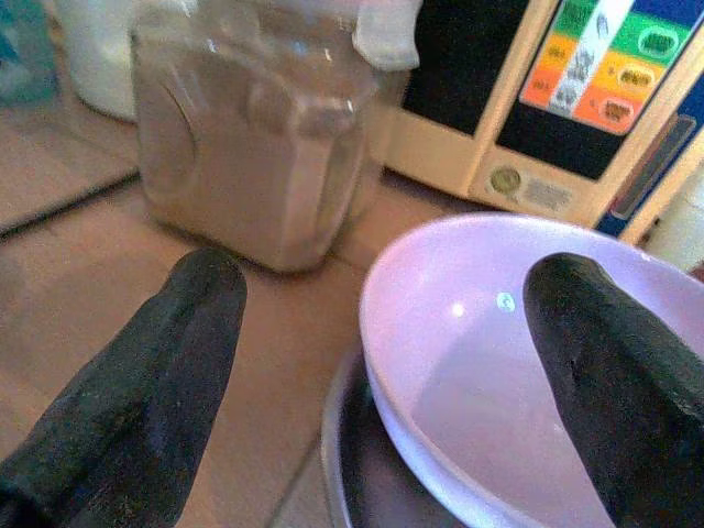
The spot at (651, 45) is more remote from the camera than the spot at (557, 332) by 148 millimetres.
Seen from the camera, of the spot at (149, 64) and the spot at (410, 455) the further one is the spot at (149, 64).
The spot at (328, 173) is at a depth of 202 millimetres.
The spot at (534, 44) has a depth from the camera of 253 millimetres.
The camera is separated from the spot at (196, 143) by 204 millimetres.
